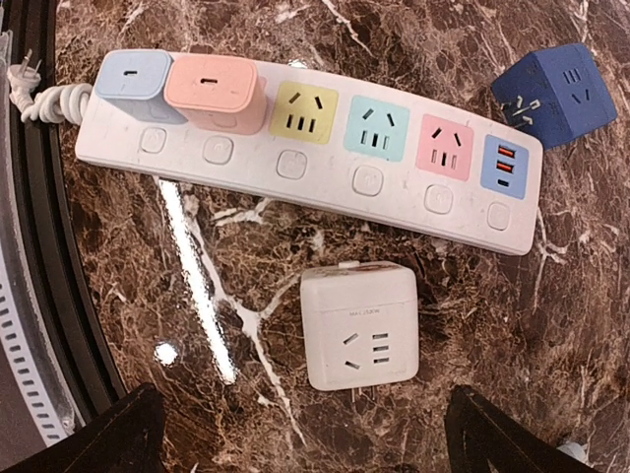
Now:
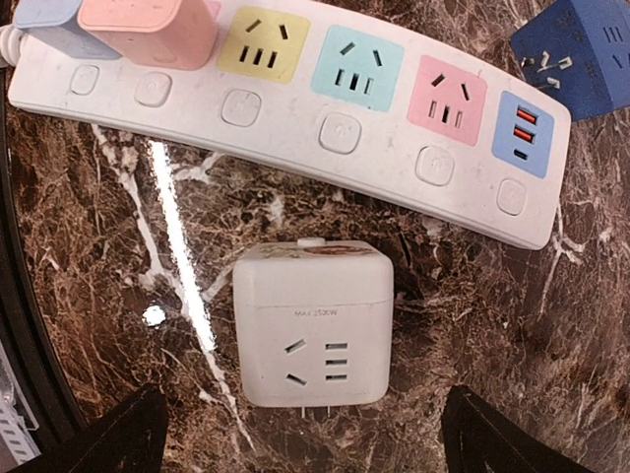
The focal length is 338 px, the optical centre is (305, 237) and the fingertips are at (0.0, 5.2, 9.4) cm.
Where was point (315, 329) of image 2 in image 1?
[364, 324]
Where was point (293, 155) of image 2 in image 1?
[334, 199]
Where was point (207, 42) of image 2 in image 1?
[260, 112]
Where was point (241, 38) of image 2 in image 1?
[286, 108]
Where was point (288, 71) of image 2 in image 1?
[325, 134]
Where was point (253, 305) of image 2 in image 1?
[319, 311]
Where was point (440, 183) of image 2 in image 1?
[443, 212]
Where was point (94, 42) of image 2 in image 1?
[166, 110]
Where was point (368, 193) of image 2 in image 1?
[389, 223]
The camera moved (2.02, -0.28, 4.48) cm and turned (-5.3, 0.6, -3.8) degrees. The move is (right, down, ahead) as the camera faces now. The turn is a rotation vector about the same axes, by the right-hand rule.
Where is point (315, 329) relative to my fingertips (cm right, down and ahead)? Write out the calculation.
Match in image 1: (364, 324)
Lens distortion: small
Without the rotation = (364, 324) rotated by (5.3, -0.6, 3.8) degrees = (354, 295)
Disparity in x = 354 - 315 = 39 px
Pixels from centre = 354 - 305 = 49 px
Depth = (focal length * move right - pixels from centre * move ahead) / disparity = (338 * 2.02 - 49 * 4.48) / 39 = (682.76 - 219.52) / 39 = 463.24 / 39 = 11.9 cm
Right of the camera = (x - centre x) * depth / focal length = (315 - 305) * 11.9 / 338 = 0.4 cm
Down from the camera = (y - centre y) * depth / focal length = (329 - 237) * 11.9 / 338 = 3.2 cm
From the fingertips = (right, down, depth) - fingertips = (0.4, 3.2, 11.9) - (0.0, 5.2, 9.4) = (0.4, -2.0, 2.5) cm
If I closed now, would that point be between the fingertips? no
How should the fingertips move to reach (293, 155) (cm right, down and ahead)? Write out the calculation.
Match in image 1: (334, 199)
Lens distortion: small
Without the rotation = (334, 199) rotated by (5.3, -0.6, 3.8) degrees = (334, 169)
Disparity in x = 334 - 293 = 41 px
Pixels from centre = 334 - 305 = 29 px
Depth = (focal length * move right - pixels from centre * move ahead) / disparity = (338 * 2.02 - 29 * 4.48) / 41 = (682.76 - 129.92) / 41 = 552.84 / 41 = 13.5 cm
Right of the camera = (x - centre x) * depth / focal length = (293 - 305) * 13.5 / 338 = -0.5 cm
Down from the camera = (y - centre y) * depth / focal length = (155 - 237) * 13.5 / 338 = -3.3 cm
From the fingertips = (right, down, depth) - fingertips = (-0.5, -3.3, 13.5) - (0.0, 5.2, 9.4) = (-0.5, -8.5, 4.1) cm
If I closed now, would that point be between the fingertips? no
